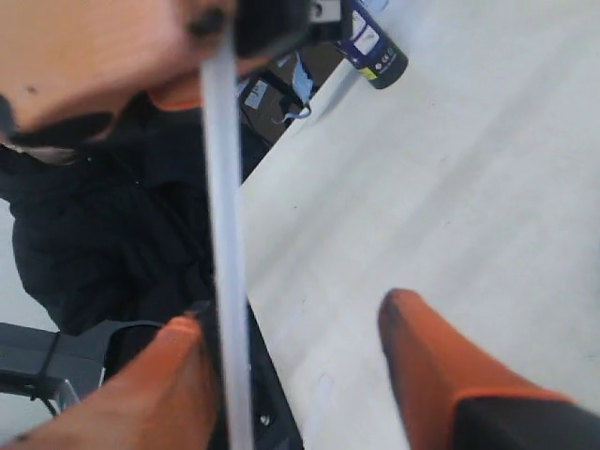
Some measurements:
Q1. What is the true 3D distance from the spot at x=442, y=254 to the spot at x=378, y=277 (millimetres)?
A1. Somewhere around 67 millimeters.

Q2. If you measured from the camera, how much farther would the spot at x=378, y=277 be than the spot at x=564, y=248 (millimetres)?
A2. 113 millimeters.

Q3. I want to know how far the spot at x=442, y=254 is from the camera. Report lengths in millimetres.
A3. Looks like 386 millimeters.

